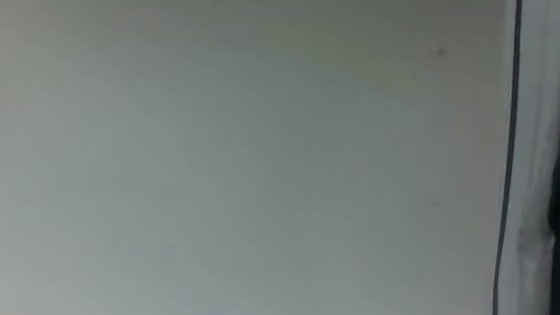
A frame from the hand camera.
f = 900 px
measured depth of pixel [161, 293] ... 27.5 cm
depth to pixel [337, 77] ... 28.2 cm
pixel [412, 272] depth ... 26.9 cm
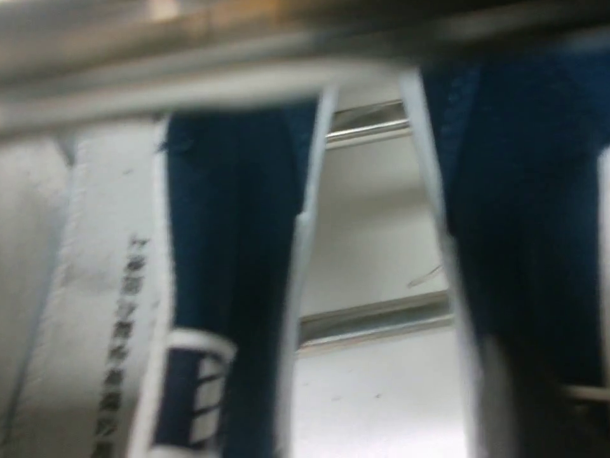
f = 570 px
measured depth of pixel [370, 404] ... 23.1 cm
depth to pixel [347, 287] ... 24.5 cm
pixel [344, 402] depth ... 23.2 cm
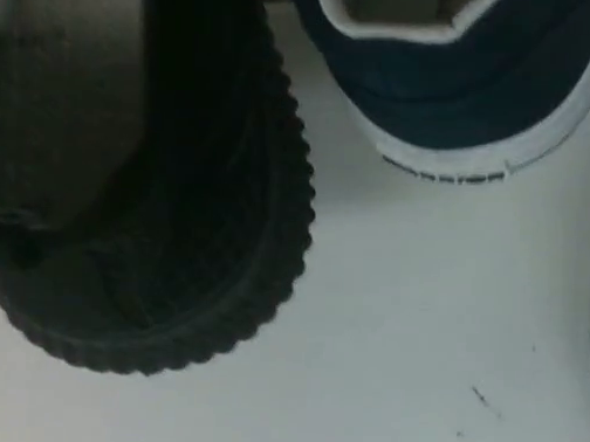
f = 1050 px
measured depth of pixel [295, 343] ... 36.8 cm
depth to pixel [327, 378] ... 36.1 cm
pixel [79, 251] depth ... 25.1 cm
